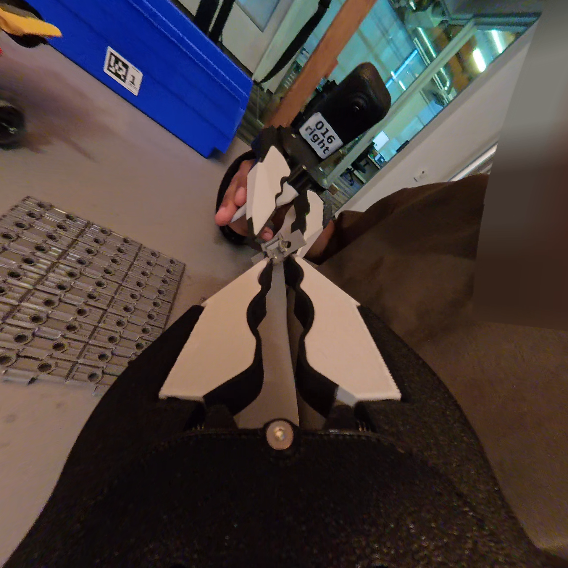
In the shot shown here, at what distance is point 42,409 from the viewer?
12.2 centimetres

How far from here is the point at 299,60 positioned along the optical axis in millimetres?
4069

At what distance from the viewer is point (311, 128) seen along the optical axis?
238mm

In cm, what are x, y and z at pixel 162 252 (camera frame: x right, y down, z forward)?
(-11.6, -3.0, 22.8)

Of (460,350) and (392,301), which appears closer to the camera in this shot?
(460,350)

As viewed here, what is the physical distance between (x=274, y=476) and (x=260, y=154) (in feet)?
0.627

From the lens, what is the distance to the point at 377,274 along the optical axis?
292 millimetres

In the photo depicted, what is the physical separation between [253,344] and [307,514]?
0.045 meters

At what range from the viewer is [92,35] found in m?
0.284

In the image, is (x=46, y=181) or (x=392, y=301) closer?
(x=46, y=181)

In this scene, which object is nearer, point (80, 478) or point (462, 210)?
point (80, 478)

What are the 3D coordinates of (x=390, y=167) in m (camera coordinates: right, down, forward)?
(1.221, -1.333, 2.736)

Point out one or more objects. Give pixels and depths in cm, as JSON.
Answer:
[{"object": "tabletop", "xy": [107, 159], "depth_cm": 24.9}, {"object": "grey perforated plate", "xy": [77, 295], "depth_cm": 15.6}]

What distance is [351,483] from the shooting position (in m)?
0.045

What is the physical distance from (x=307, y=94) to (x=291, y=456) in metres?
2.946

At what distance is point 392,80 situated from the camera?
4.465 metres

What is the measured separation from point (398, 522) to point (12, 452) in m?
0.164

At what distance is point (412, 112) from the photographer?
3.719 meters
